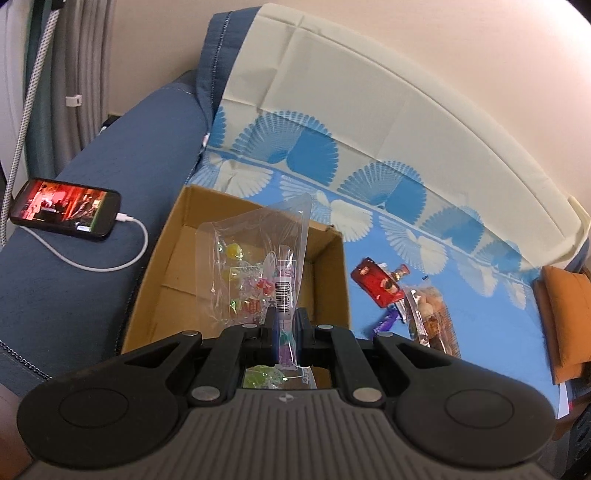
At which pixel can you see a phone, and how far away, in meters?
[65, 207], 0.255 meters

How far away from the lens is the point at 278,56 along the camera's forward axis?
1.615ft

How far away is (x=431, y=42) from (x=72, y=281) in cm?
90.9

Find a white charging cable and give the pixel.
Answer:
[110,269]

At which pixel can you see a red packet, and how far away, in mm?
(377, 283), 601 mm

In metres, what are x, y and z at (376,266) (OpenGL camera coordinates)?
(0.205, -0.047, -0.621)

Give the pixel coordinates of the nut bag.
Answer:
(432, 318)

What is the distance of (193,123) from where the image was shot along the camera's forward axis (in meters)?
0.514

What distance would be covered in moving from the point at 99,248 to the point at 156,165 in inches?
7.44

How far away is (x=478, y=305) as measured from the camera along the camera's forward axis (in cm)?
69.6

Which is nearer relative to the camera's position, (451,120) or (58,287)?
(58,287)

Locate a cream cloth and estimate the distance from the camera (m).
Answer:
(369, 111), 0.570 m

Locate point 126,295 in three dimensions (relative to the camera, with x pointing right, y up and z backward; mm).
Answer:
(-207, -63, -304)

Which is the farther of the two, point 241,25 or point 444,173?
point 444,173

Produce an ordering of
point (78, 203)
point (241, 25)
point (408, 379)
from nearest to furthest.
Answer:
point (408, 379) < point (78, 203) < point (241, 25)

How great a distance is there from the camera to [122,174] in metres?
0.345

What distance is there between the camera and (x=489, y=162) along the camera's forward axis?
615mm

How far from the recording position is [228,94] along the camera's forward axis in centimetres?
53.2

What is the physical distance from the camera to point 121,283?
11.46 inches

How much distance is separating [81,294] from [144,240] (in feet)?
0.339

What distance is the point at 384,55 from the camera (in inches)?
19.12

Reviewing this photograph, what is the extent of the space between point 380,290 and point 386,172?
30.7 cm

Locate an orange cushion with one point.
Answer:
(569, 318)
